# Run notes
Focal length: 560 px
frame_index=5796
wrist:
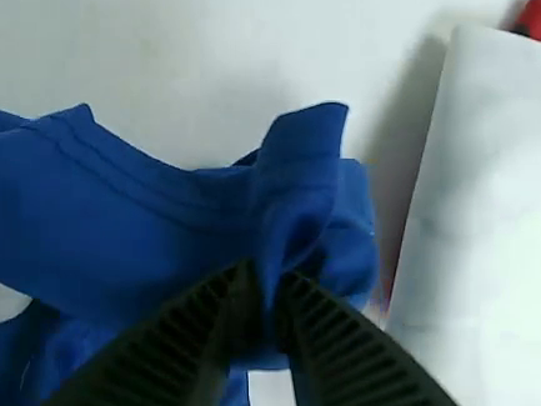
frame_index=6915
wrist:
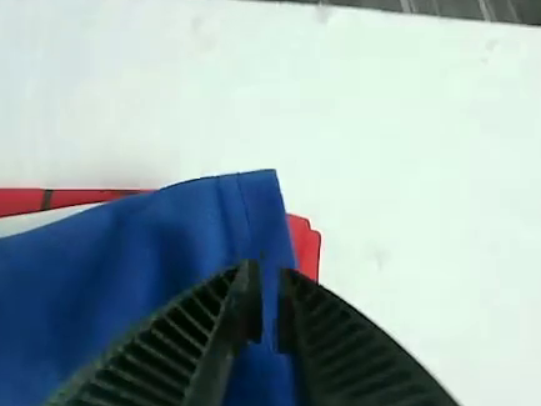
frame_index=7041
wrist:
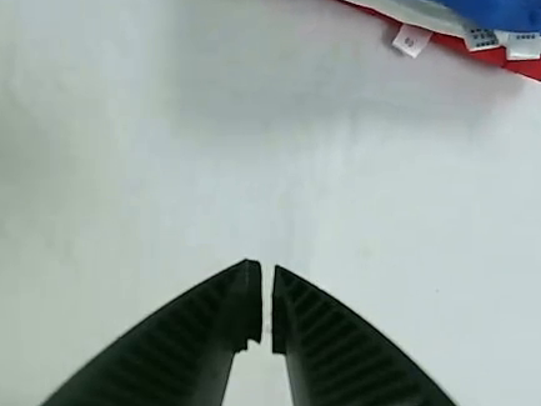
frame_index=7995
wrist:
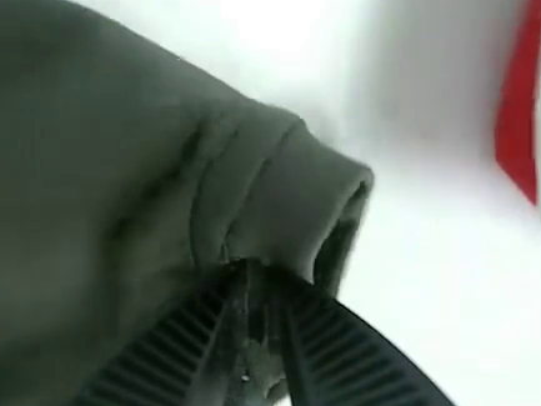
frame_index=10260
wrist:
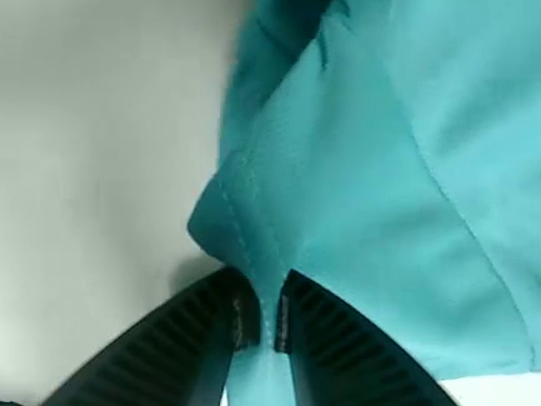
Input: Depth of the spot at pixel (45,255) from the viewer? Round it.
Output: 19 cm.
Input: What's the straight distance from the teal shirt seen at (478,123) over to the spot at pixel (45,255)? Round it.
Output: 14 cm.
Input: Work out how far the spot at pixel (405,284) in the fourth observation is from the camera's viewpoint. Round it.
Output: 14 cm.
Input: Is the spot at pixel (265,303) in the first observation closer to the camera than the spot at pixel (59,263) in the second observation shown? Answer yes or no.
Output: Yes.
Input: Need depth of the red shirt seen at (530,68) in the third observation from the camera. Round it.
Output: 25 cm.
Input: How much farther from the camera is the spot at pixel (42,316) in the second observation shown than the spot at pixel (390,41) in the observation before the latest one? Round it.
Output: 6 cm.
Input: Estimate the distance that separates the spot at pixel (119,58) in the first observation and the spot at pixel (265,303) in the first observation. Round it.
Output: 11 cm.
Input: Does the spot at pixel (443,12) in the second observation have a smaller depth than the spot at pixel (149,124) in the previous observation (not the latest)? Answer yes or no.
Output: No.
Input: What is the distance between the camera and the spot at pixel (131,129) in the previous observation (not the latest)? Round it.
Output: 13 cm.
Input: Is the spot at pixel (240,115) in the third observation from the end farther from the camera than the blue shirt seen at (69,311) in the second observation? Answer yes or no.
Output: Yes.
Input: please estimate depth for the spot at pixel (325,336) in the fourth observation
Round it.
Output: 10 cm.
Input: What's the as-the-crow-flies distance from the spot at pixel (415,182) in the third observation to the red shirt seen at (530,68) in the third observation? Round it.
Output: 7 cm.
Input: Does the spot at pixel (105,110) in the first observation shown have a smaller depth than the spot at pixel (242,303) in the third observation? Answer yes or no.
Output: No.
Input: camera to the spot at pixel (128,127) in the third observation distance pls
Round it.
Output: 25 cm.
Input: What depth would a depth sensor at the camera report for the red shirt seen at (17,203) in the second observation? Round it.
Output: 23 cm.
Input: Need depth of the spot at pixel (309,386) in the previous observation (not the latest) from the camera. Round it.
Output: 9 cm.
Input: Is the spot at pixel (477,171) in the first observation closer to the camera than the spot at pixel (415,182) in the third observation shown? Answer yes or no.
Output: Yes.
